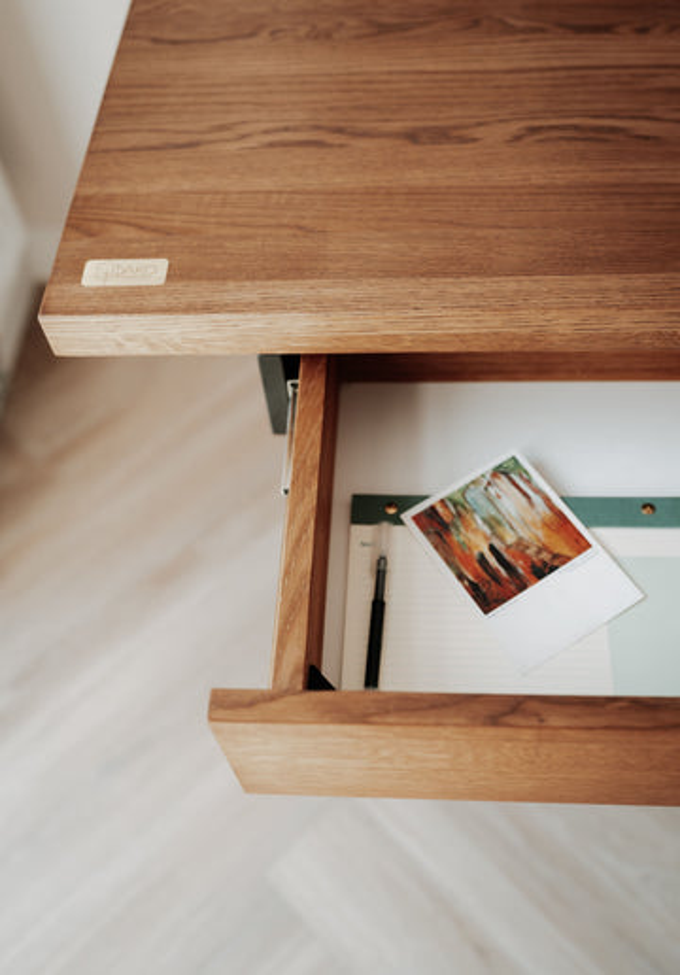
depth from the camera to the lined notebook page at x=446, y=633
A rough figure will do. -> 90 cm
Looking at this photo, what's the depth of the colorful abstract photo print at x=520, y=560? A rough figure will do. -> 93 cm
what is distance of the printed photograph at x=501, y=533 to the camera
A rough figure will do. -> 94 cm
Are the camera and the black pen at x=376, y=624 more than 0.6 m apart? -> Yes
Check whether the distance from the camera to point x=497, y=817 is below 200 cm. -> Yes
